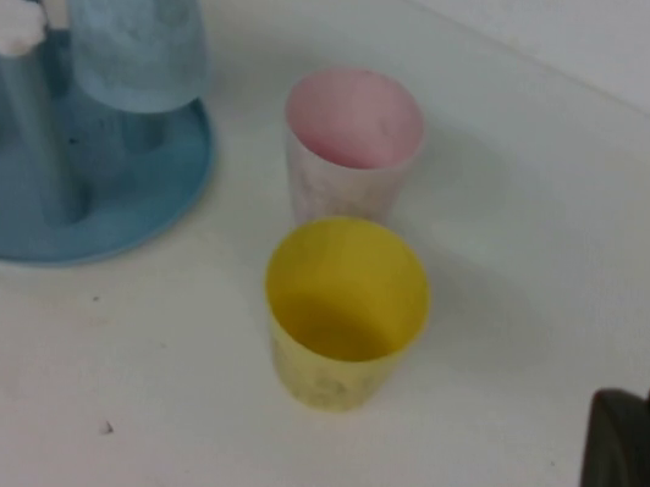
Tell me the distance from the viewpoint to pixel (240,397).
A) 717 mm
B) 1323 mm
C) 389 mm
C) 389 mm

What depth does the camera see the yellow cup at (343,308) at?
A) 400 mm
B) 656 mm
A) 400 mm

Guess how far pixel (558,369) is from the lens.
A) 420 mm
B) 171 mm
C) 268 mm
A) 420 mm

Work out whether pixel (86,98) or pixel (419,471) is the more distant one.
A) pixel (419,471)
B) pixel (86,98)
B) pixel (86,98)

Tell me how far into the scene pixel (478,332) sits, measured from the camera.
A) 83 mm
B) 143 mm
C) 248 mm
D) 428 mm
D) 428 mm

